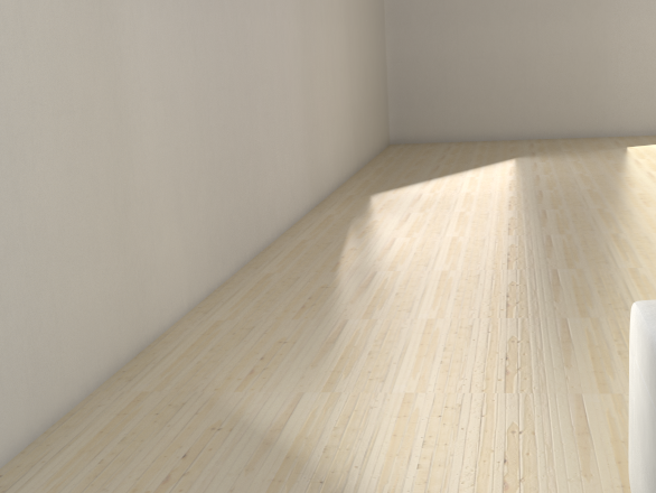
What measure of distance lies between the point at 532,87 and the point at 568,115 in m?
0.52

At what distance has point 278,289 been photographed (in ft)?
15.6

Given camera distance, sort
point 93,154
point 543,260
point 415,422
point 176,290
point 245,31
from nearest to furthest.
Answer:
point 415,422 < point 93,154 < point 176,290 < point 543,260 < point 245,31

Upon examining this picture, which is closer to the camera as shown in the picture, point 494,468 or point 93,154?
point 494,468

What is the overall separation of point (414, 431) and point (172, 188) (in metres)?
1.82

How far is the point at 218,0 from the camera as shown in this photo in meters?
4.97

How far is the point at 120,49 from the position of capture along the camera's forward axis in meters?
3.72

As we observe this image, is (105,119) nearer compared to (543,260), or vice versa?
(105,119)

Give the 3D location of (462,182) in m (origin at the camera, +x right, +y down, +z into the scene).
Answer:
(1.11, -0.53, 8.13)

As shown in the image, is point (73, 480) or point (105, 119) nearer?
point (73, 480)

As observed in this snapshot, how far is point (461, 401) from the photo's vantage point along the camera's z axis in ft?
10.2

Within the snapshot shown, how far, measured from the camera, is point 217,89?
4.92m

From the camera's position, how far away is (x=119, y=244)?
145 inches

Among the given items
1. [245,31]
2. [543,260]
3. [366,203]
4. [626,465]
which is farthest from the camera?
[366,203]

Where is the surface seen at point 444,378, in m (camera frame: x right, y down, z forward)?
(0.40, 0.45, 3.34)

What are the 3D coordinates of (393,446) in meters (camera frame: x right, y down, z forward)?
(0.19, 0.56, 2.79)

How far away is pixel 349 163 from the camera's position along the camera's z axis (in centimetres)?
879

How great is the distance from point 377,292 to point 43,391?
1882mm

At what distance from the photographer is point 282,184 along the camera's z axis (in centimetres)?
624

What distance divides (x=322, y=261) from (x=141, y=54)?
177 centimetres

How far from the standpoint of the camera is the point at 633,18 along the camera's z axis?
35.8 ft

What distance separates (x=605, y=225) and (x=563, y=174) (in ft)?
8.02

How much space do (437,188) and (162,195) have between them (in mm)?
4010
